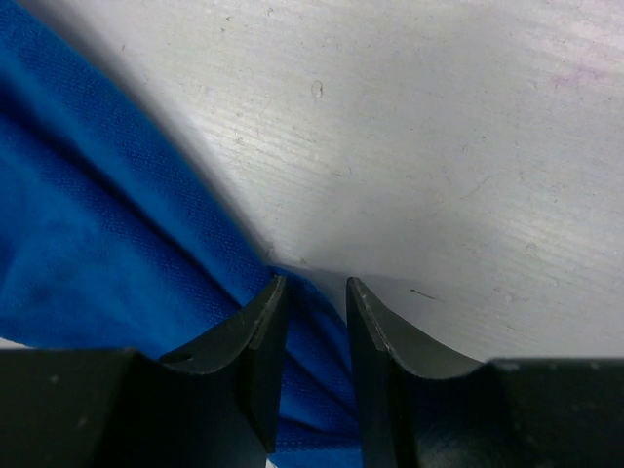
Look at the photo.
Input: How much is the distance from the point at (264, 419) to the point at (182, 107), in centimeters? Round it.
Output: 12 cm.
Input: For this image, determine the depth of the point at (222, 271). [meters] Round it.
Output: 0.15 m.
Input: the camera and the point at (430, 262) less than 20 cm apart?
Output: Yes.
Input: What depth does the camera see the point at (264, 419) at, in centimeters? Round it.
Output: 9 cm.
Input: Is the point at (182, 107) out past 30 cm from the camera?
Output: No.
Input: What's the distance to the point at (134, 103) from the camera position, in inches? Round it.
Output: 6 in.
